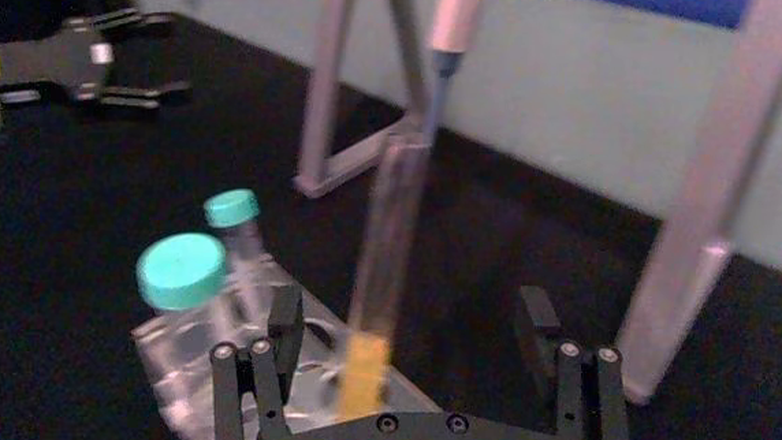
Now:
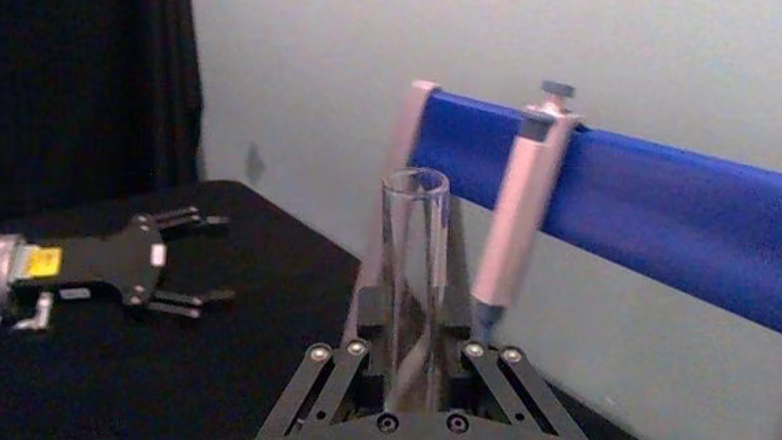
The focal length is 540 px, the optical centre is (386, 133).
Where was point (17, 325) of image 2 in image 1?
out of view
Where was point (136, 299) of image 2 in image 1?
[86, 95]
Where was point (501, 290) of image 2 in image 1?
[456, 37]
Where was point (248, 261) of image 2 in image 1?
[199, 81]
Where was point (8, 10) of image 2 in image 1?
out of view
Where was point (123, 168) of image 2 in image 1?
[48, 11]
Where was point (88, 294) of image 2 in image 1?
[34, 96]
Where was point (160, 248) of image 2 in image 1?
[103, 47]
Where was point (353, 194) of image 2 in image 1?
[300, 4]
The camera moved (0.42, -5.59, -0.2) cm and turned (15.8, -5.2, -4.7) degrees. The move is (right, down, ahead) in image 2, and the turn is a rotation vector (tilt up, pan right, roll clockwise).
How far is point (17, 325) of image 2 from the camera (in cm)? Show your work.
Match in image 1: out of view, so can't triangulate
Depth ≈ 36.1 cm
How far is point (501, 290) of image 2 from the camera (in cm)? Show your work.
Match in image 1: (456, 37)
Lens distortion: small
Corrected for the turn = (456, 37) rotated by (-15.8, 5.2, 4.7) degrees = (508, 195)
Parallax in y = 195 - 290 = -95 px
Pixels from centre = 195 - 133 = 62 px
Depth = (focal length · move down - pixels from centre · move ahead) / parallax = (540 · (-5.59) - 62 · (-0.2)) / (-95) = (-3018.6 - (-12.4)) / (-95) = -3006.2 / (-95) = 31.6 cm
